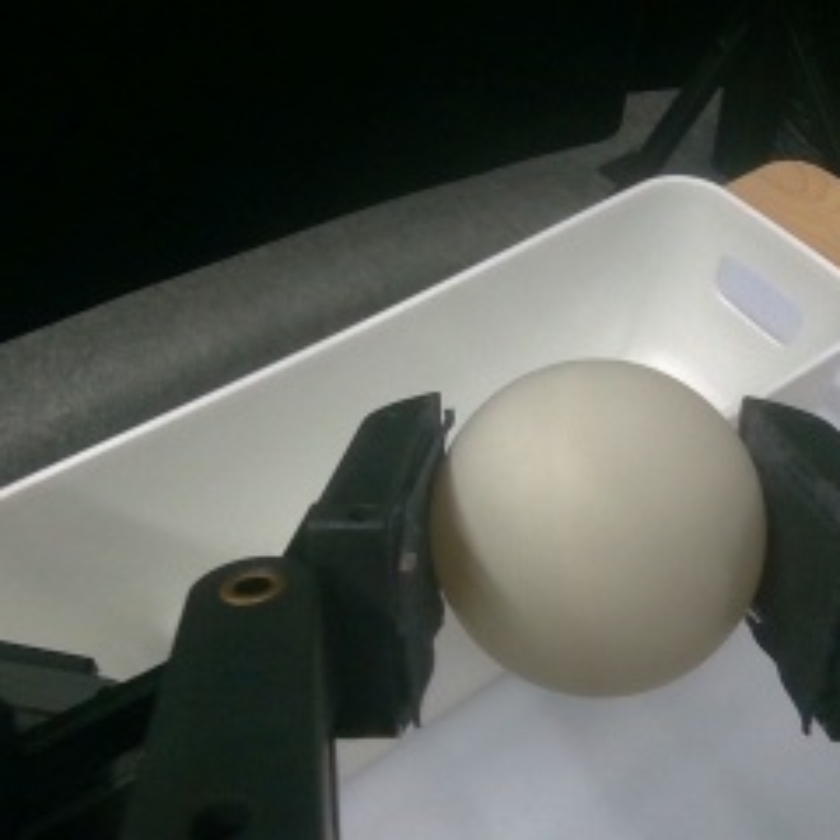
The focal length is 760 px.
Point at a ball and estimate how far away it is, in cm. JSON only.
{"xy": [600, 516], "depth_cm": 8.0}
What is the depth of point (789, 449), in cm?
8.7
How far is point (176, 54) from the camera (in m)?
1.008
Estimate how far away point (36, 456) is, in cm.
119.0
